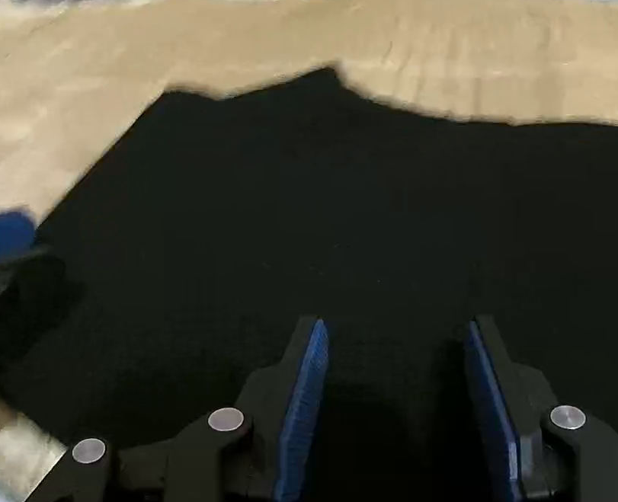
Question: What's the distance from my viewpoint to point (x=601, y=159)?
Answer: about 16.1 cm

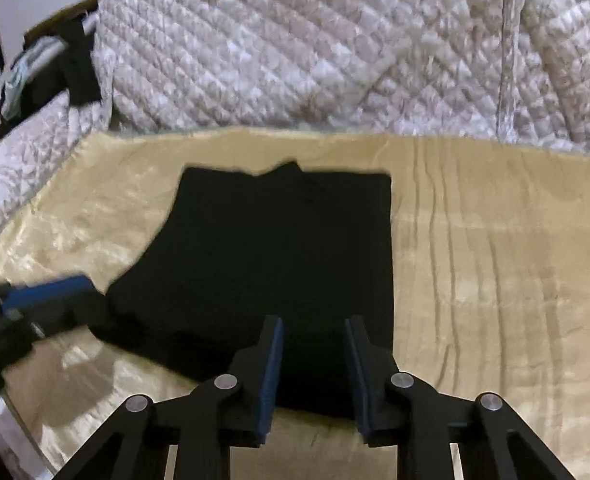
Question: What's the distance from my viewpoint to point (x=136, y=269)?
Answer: about 19.6 cm

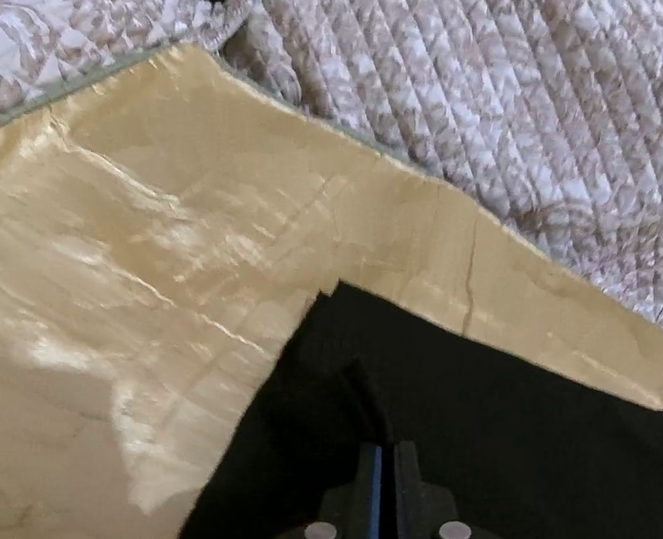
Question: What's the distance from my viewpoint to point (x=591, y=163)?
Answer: about 41.1 cm

